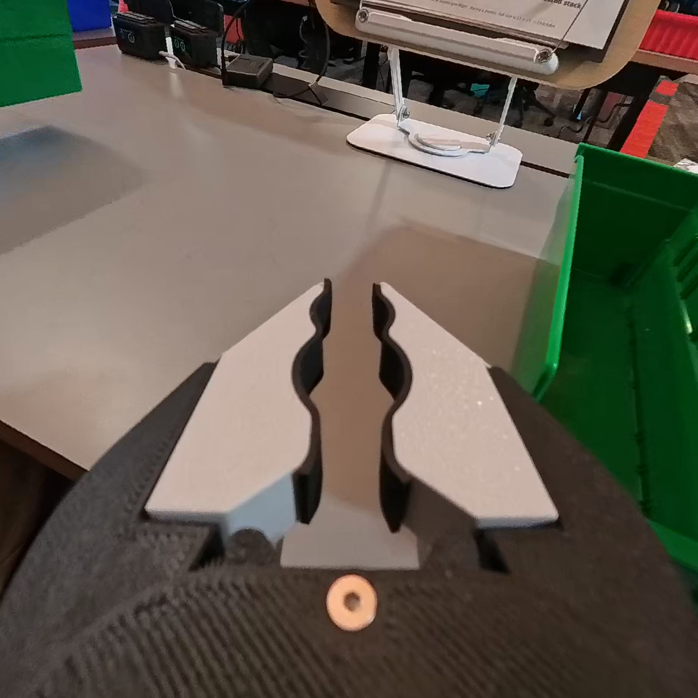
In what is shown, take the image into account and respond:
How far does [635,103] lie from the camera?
1.598m

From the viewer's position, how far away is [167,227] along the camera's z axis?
342 millimetres

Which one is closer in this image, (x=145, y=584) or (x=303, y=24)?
(x=145, y=584)

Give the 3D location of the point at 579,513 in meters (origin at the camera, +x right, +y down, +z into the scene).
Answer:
(0.036, 0.026, 0.066)

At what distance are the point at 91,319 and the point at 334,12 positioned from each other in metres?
0.420

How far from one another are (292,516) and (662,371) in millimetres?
274

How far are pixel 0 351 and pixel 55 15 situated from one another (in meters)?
0.334

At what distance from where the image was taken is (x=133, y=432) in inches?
3.10

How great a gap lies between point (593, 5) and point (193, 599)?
1.703 ft

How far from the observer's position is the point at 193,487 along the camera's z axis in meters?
0.070

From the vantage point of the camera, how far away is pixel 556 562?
60mm

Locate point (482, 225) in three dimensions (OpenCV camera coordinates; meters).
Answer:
(0.138, -0.129, 0.412)

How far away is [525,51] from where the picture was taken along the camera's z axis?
366mm

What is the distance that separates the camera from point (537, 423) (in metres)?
0.080

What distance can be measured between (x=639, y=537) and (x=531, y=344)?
0.507 ft

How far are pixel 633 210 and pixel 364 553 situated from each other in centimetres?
33.5

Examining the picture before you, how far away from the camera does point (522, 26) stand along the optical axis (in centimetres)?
37.1

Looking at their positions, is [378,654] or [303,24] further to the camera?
[303,24]

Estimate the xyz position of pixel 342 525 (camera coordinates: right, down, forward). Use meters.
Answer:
(-0.003, 0.081, 0.196)

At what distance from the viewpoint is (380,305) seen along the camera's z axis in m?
0.123
